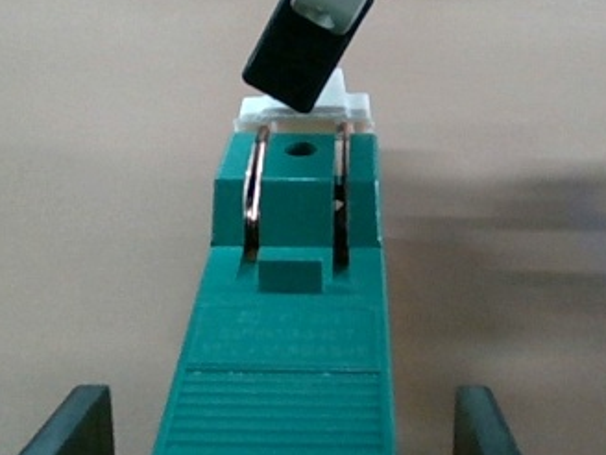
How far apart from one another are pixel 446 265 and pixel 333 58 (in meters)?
0.075

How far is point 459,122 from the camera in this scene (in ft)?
1.024

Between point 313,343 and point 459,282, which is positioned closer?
point 313,343

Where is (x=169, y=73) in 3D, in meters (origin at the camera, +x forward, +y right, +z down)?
(0.370, -0.069, -0.080)

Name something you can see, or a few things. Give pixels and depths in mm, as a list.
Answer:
- load switch (281, 354): 149 mm

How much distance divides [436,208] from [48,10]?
1.091 feet

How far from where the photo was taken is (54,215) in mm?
253

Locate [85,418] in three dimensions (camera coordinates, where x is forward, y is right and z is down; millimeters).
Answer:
(143, -42, 37)

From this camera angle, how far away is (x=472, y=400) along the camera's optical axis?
0.475 ft

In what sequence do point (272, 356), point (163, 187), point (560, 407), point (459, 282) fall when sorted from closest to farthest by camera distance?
point (272, 356) → point (560, 407) → point (459, 282) → point (163, 187)

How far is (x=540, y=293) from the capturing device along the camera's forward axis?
0.691ft

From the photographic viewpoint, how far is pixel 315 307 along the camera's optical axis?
162 millimetres

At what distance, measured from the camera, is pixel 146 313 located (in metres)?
0.208

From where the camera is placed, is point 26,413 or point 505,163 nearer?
point 26,413

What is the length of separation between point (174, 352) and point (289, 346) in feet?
0.178

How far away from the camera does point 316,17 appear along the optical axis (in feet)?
0.607

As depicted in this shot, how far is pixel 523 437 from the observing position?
16.7 cm

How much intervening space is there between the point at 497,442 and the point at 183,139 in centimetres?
20.8
